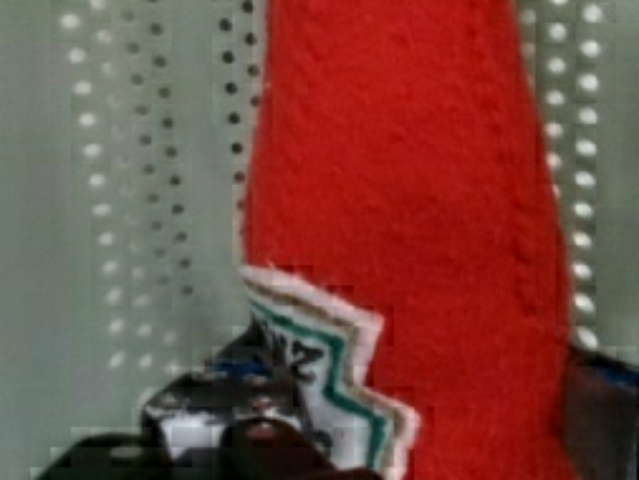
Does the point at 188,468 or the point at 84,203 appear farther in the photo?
the point at 84,203

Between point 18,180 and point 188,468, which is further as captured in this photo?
point 18,180

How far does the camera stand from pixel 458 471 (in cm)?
15.3

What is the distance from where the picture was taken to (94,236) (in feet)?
0.591

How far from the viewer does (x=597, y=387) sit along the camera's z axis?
5.57 inches

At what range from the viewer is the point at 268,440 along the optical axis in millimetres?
108

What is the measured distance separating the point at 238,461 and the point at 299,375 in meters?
0.034

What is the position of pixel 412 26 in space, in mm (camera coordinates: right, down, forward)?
(17, -40, 147)

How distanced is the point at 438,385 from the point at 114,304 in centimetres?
7.8

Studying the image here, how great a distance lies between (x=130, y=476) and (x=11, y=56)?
0.378 ft

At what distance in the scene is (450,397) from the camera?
15.3 cm

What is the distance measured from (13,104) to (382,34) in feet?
0.289

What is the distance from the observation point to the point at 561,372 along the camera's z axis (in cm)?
15.6

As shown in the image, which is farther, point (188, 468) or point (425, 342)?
point (425, 342)

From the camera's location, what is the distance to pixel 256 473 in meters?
0.101

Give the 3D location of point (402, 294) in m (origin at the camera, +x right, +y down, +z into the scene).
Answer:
(0.016, 0.010, 0.151)

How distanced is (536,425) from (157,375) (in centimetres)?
8.5

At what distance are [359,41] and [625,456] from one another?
8.4 centimetres

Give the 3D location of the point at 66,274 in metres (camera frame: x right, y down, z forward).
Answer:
(-0.059, 0.008, 0.180)

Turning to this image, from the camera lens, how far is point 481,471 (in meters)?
0.154

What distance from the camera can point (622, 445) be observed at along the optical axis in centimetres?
13.2
